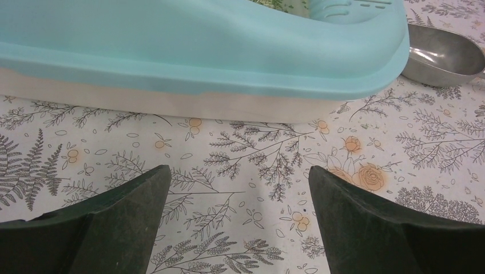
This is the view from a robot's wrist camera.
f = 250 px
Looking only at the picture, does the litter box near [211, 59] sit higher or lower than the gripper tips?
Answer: higher
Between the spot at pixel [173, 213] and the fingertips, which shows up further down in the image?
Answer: the spot at pixel [173, 213]
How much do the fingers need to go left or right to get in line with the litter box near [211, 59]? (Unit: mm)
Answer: left: 20 millimeters
